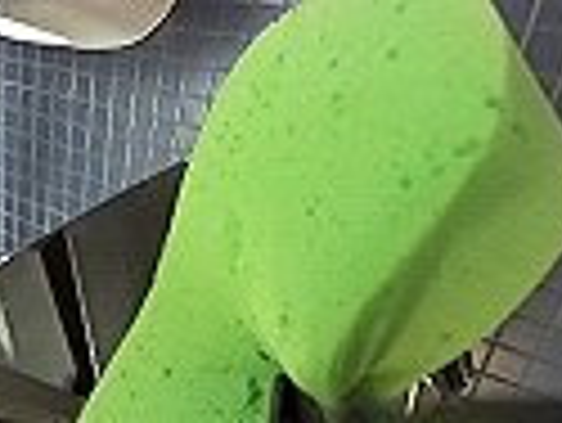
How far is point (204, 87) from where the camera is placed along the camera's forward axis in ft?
2.176

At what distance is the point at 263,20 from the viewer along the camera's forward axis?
2.011ft

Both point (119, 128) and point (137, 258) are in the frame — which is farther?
point (119, 128)

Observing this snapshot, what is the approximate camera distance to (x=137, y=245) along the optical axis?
1.598 ft

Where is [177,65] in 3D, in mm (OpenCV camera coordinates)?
(-181, -256, 671)

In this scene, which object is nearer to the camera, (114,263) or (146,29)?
(114,263)

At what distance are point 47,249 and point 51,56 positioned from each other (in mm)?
471

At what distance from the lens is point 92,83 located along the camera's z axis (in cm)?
73.4

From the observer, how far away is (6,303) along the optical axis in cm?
53.1

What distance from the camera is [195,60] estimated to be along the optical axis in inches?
25.98

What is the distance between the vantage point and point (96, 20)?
0.607 meters

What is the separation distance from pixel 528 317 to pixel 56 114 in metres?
0.906

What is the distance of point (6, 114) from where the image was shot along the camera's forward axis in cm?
82.8

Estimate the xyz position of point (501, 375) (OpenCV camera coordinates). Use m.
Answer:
(0.316, 0.238, 0.602)

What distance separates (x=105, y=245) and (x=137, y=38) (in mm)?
391

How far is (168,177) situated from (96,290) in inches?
8.59

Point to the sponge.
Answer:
[366, 204]

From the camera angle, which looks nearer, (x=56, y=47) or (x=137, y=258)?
(x=137, y=258)
